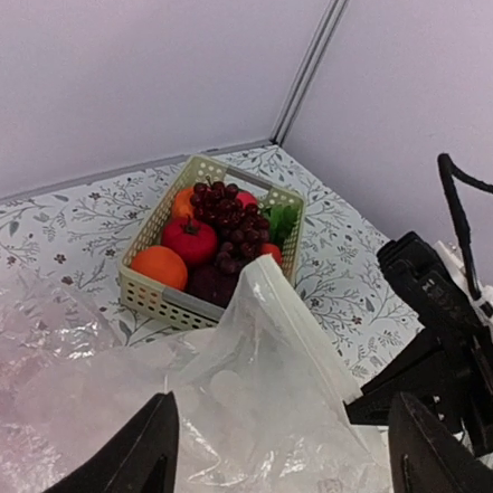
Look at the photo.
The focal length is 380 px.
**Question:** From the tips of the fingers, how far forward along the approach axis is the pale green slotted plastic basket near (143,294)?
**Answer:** It's 282 millimeters.

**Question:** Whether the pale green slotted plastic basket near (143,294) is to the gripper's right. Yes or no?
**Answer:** no

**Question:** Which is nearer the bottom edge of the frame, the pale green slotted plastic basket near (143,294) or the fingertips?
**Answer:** The fingertips are nearer the bottom of the frame than the pale green slotted plastic basket near (143,294).

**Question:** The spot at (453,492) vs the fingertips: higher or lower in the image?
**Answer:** In the image, the spot at (453,492) appears lower than the fingertips.

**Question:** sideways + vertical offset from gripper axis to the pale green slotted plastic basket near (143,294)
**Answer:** The gripper should go 166 millimeters left and 175 millimeters down.

